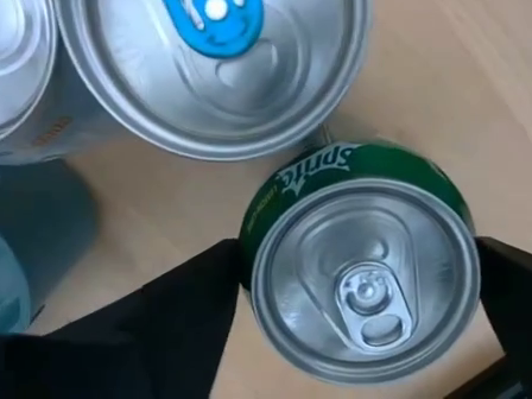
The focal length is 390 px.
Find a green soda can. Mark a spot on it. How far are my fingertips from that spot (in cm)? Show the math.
Where the fingertips would meet: at (357, 252), depth ≈ 10.9 cm
Green soda can: at (359, 248), depth ≈ 8.8 cm
Ahead = object depth − fingertip depth = 8.8 − 10.9 = -2.1 cm
Right of the fingertips ≈ -0.2 cm
Down from the fingertips ≈ -0.4 cm
Total distance = √(ahead² + right² + down²) = √((-2.1)² + (-0.2)² + (-0.4)²) = 2.1 cm
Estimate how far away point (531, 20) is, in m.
0.192
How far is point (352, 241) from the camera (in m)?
0.088
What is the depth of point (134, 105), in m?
0.069
